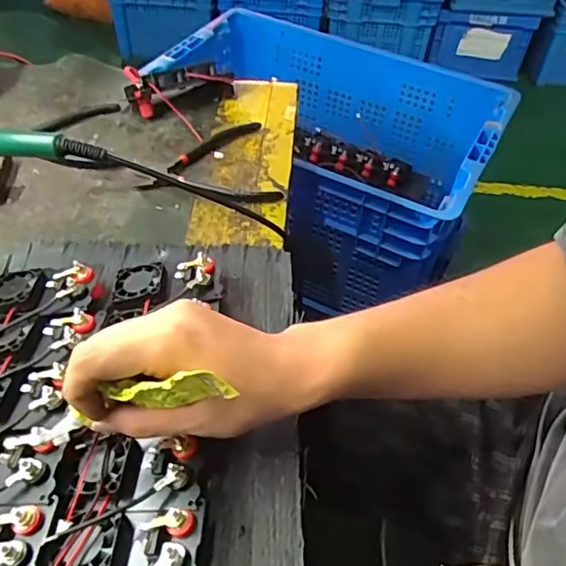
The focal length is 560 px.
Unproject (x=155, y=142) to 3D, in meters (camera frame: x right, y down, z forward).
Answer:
(-0.139, -0.153, 0.615)

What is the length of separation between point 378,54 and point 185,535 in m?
0.936

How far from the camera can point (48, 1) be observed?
2.263 m

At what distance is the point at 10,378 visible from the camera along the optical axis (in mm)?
385

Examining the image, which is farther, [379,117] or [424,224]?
[379,117]

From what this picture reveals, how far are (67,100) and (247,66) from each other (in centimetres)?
58.0

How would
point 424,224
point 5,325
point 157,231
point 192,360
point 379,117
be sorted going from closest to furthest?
point 192,360 → point 5,325 → point 157,231 → point 424,224 → point 379,117

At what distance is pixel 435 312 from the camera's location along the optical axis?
354mm

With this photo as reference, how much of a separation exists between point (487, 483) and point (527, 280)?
23.9cm

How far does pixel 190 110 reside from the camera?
67.0 centimetres

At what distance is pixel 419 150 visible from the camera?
112.4 cm

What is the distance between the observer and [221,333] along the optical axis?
31.6 cm

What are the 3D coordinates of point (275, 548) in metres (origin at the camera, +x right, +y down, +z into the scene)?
(-0.005, 0.160, 0.339)

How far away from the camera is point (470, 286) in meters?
0.369

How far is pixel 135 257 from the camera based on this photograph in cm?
49.7

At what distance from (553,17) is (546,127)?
373mm

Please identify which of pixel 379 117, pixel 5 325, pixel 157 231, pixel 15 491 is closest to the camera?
pixel 15 491

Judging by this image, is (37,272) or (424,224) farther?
(424,224)

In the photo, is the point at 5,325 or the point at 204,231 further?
the point at 204,231

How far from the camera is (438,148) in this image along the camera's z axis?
43.54 inches

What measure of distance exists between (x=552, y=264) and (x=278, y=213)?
0.258 metres

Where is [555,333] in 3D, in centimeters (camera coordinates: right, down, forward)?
(17.3, 3.2, 35.7)

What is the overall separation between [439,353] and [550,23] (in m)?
2.007
